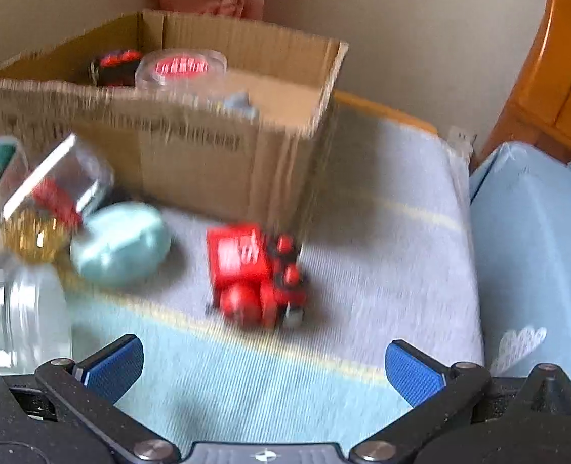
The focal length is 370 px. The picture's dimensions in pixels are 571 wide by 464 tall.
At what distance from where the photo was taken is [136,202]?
0.237 metres

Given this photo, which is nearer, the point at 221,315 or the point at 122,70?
the point at 221,315

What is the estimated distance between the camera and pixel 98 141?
213 mm

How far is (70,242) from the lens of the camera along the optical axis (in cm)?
18.7

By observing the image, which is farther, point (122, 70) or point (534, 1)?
point (534, 1)

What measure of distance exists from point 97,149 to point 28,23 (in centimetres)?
45.0

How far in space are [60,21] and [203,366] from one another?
0.642 m

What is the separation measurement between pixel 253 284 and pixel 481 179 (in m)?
0.894

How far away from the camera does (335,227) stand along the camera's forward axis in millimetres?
264

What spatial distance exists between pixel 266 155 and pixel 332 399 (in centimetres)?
13.0

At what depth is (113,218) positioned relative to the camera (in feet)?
0.658

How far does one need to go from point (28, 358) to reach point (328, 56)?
1.272 feet

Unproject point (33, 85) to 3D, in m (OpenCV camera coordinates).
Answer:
(-0.161, -0.098, 0.192)

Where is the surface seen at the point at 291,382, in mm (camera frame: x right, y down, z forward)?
(4, 74, 176)

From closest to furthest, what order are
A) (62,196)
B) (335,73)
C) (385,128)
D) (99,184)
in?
(62,196) < (99,184) < (335,73) < (385,128)

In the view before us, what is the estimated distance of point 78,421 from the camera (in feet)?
0.199

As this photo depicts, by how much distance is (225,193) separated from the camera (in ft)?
0.725

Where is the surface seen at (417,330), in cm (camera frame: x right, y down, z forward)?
(8.0, 5.8, 21.4)

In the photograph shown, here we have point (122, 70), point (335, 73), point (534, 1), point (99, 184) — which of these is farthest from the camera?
point (534, 1)

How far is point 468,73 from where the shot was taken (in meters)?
0.925

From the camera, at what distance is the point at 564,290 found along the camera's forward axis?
45.7 cm

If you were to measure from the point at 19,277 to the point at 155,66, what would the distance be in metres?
0.213

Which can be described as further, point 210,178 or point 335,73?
point 335,73
